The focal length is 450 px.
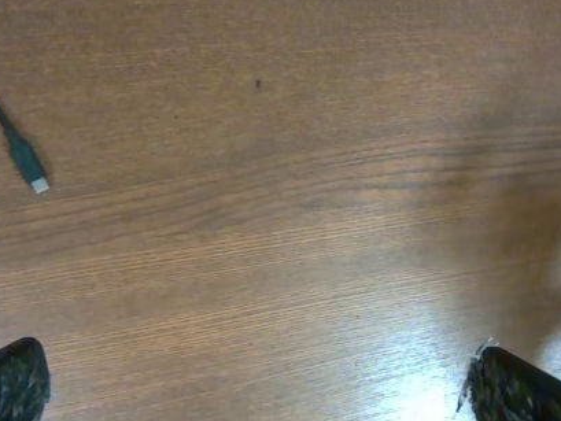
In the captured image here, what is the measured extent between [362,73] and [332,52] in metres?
0.026

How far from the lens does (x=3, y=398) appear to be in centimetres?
7.7

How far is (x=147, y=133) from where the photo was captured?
0.280 meters

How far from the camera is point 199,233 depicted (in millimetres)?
292

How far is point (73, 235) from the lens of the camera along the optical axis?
274mm

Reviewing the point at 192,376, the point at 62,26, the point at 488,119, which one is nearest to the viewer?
the point at 62,26

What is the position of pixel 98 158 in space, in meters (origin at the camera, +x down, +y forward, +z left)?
(-0.032, 0.274, 0.114)

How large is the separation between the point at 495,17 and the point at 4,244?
14.67 inches

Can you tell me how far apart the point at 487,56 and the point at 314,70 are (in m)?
0.135

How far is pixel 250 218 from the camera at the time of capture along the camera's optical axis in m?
0.299

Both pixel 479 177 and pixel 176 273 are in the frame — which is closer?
pixel 176 273

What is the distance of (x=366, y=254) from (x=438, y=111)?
0.381 feet

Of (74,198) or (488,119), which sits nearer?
(74,198)

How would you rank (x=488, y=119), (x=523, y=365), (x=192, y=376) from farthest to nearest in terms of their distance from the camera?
(x=488, y=119) > (x=192, y=376) > (x=523, y=365)

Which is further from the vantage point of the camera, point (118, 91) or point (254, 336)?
point (254, 336)

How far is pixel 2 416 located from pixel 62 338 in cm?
22.1

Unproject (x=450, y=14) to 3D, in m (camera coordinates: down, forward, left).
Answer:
(-0.142, 0.324, -0.123)

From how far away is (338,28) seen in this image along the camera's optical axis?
1.000ft

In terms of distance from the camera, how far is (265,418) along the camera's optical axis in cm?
31.2

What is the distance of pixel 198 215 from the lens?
0.954 feet

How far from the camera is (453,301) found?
13.38 inches

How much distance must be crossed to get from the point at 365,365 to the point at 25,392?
278 millimetres

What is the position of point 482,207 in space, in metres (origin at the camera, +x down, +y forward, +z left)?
(-0.002, 0.340, -0.152)
